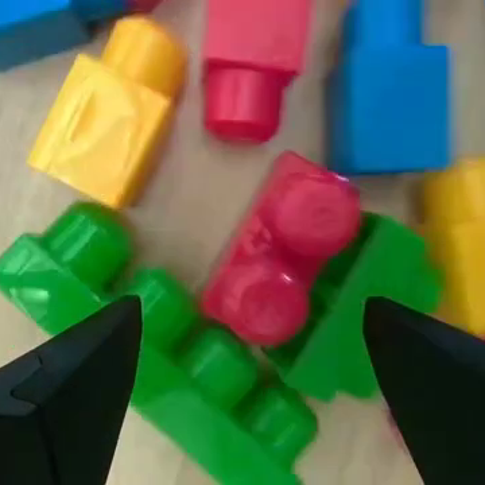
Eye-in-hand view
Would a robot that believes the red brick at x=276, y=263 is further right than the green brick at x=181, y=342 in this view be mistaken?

no

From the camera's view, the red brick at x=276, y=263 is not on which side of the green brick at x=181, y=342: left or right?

left

